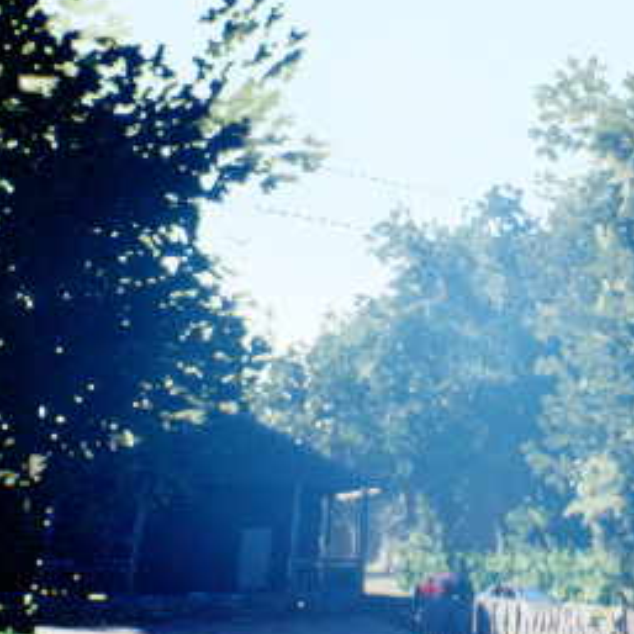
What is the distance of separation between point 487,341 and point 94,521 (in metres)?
70.3

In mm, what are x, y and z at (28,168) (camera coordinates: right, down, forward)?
(-1412, -789, 4419)

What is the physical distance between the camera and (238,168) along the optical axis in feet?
13.9

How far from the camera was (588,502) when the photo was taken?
239 inches

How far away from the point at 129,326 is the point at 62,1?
7.35 feet

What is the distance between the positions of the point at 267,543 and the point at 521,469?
44.0 m

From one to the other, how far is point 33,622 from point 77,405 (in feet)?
78.1

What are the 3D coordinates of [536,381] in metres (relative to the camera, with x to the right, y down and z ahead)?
(20.77, 5.88, 71.67)

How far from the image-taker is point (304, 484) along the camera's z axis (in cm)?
2933

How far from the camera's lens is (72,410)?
420cm

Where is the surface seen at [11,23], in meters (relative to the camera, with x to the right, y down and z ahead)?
(-1.18, -1.20, 3.41)

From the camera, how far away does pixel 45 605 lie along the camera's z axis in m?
26.3

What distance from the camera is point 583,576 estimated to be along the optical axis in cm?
4535

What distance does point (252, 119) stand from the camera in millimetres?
4920

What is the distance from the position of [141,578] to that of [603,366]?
92.7ft

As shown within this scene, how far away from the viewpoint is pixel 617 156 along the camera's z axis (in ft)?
21.2

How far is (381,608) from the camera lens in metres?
34.6
